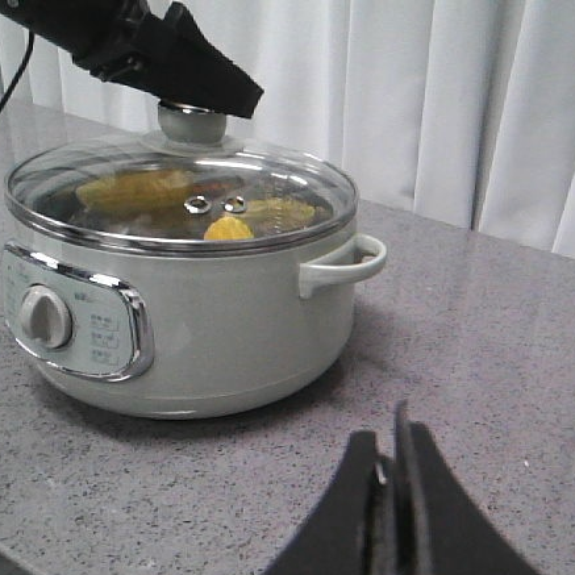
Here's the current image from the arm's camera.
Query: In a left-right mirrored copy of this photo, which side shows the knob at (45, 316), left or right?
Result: right
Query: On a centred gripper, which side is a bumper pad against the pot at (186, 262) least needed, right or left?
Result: right
